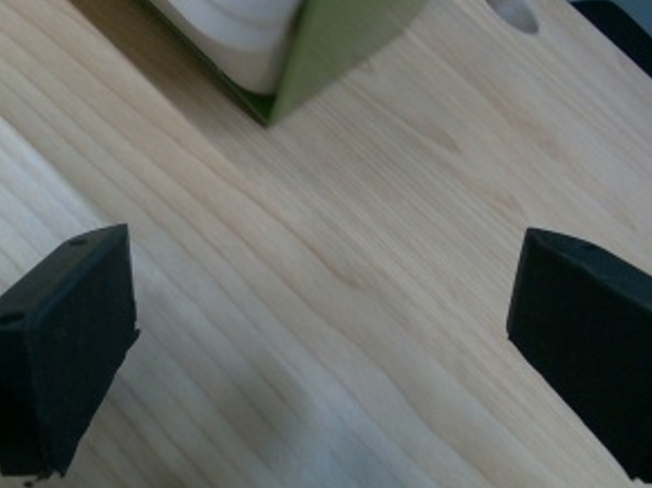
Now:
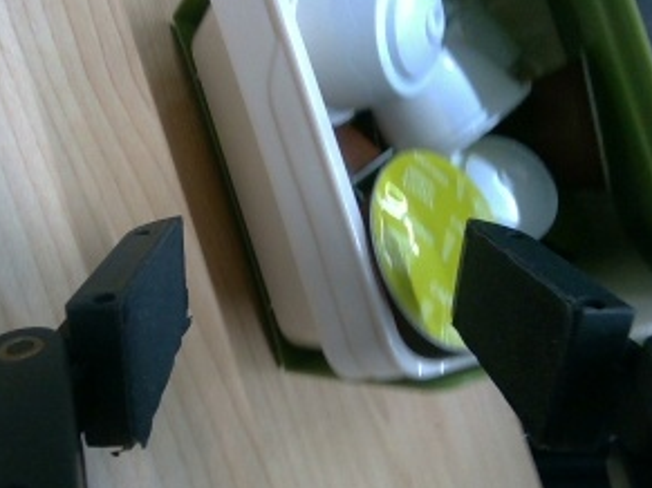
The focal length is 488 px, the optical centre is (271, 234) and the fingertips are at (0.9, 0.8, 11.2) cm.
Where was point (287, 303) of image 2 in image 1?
[226, 57]
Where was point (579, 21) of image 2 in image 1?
out of view
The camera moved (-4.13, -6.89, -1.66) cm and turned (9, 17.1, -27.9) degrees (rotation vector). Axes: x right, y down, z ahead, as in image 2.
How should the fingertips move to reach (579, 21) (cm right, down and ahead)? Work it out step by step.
In image 1: out of view, so can't triangulate
Depth ~ 12.6 cm
Right of the camera = (x - centre x) * depth / focal length = (579 - 271) * 12.6 / 488 = 8.0 cm
Down from the camera = (y - centre y) * depth / focal length = (21 - 234) * 12.6 / 488 = -5.5 cm
Offset = (right, down, depth) - fingertips = (8.0, -5.5, 12.6) - (0.9, 0.8, 11.2) = (7.1, -6.3, 1.4) cm
Between the fingers? no
